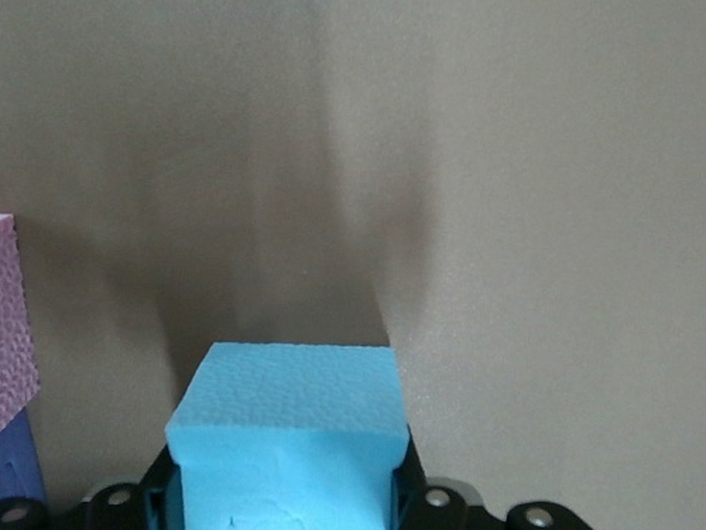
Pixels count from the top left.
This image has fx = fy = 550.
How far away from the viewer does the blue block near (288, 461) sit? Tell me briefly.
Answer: Somewhere near 12.5 centimeters.
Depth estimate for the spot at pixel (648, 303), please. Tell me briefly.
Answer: 18.9 centimeters or so.
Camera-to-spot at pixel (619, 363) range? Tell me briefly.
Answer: It's 19.4 centimeters away.
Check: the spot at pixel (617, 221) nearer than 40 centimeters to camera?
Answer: yes
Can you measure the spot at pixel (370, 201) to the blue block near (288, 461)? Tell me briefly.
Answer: Roughly 8.1 centimeters.
